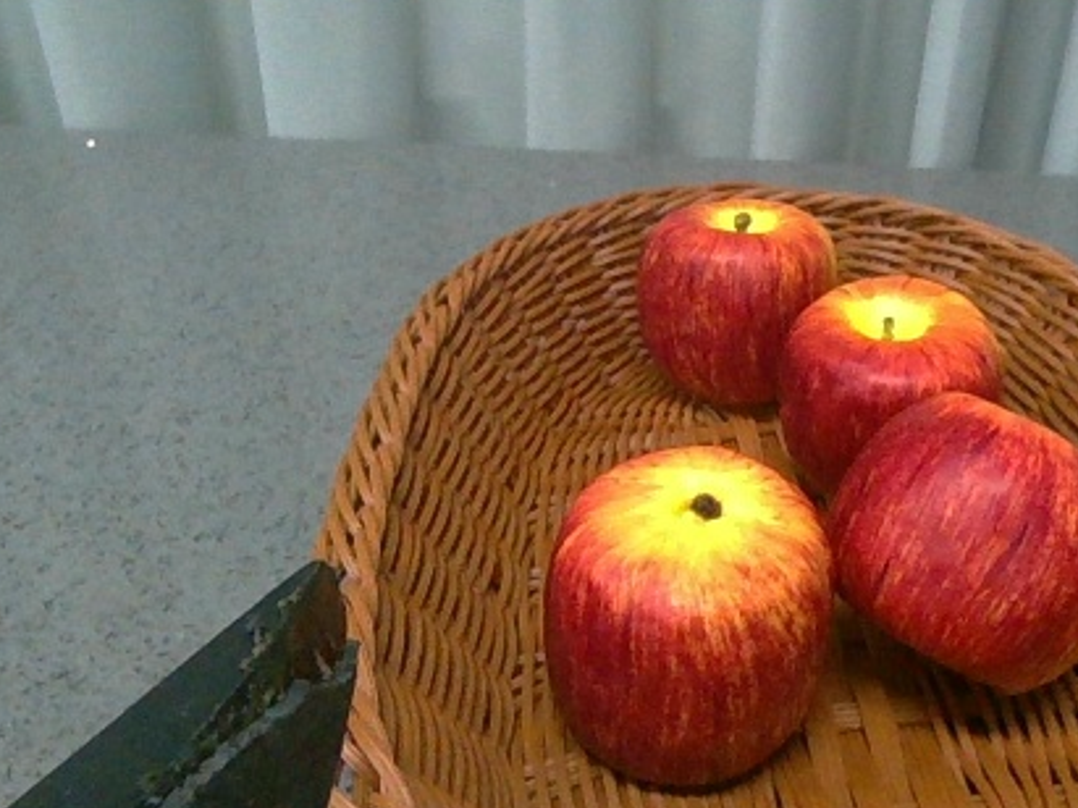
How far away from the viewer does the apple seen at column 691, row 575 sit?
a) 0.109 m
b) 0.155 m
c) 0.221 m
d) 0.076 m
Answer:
c)
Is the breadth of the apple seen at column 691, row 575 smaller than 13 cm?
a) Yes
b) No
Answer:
a)
